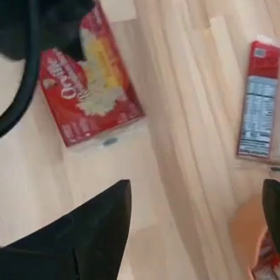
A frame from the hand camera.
The depth of point (x=195, y=178) is 35 centimeters.
Relative to the camera, point (x=85, y=277) sits at a depth of 7 centimeters.
From the look of it, point (x=136, y=104) is 35 centimeters from the camera.
Weighing point (x=75, y=139) against point (x=78, y=243) for camera distance, the nearer is point (x=78, y=243).
